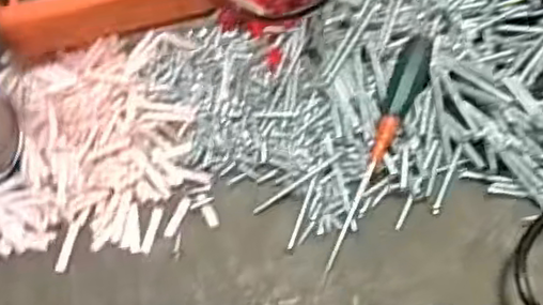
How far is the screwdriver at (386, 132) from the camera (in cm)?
37.9
